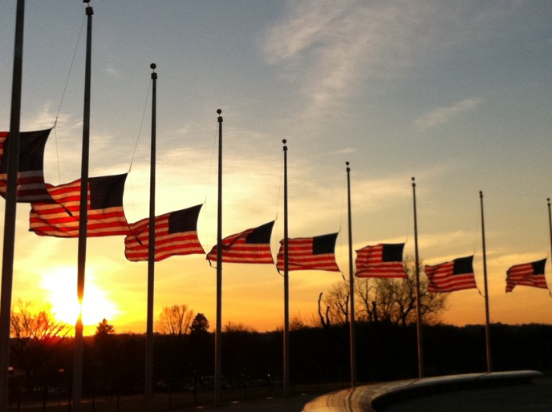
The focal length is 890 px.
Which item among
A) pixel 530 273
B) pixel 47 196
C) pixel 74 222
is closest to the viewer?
pixel 47 196

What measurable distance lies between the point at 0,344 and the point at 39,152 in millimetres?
5065

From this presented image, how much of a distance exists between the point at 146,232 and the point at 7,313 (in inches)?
471

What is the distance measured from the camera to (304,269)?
1505 inches

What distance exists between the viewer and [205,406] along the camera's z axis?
116ft

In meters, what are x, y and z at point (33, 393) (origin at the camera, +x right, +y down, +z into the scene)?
(-17.77, 13.66, 67.21)

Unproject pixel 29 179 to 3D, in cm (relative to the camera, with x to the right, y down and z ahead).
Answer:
(-597, -67, 2177)

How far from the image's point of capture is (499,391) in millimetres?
40272

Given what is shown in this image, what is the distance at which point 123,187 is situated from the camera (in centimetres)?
2784

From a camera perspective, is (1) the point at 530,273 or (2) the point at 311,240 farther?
(1) the point at 530,273

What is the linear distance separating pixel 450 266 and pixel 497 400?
11.3m

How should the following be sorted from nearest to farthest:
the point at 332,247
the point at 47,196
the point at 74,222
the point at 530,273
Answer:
the point at 47,196 → the point at 74,222 → the point at 332,247 → the point at 530,273

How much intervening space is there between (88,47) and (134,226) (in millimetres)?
8065

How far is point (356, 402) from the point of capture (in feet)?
83.9

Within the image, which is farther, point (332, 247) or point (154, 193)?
point (332, 247)

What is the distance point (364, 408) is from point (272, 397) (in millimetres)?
17401

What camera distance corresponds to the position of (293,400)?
37023mm

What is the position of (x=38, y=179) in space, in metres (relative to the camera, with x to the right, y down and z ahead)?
(-5.76, -0.65, 21.87)

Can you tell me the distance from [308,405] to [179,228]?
8748mm

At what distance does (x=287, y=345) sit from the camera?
3962 cm

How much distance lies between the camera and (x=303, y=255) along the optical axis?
3830 cm

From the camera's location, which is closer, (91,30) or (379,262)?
(91,30)

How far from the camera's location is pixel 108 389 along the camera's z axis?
60.5 m
